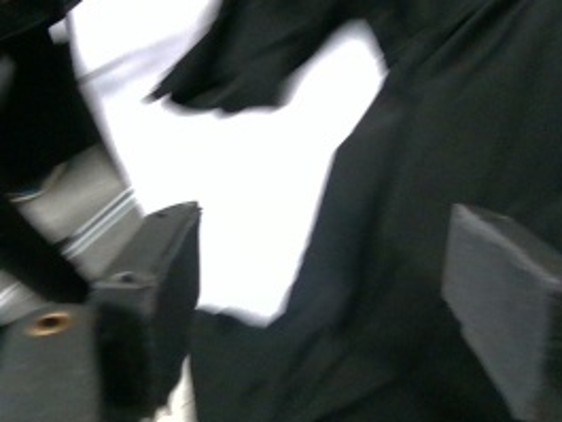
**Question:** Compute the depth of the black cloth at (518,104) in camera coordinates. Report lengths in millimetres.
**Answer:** Approximately 191 millimetres.

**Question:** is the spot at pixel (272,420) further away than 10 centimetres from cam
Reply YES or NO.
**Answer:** YES.

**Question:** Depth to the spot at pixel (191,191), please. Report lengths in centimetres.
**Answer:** Depth: 25.5 centimetres.

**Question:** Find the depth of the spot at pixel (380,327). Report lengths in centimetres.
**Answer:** Maybe 17.2 centimetres.

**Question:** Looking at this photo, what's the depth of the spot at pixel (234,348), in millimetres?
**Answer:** Close to 193 millimetres.

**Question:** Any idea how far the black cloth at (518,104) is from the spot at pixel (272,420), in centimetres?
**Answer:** My estimate is 16.1 centimetres.

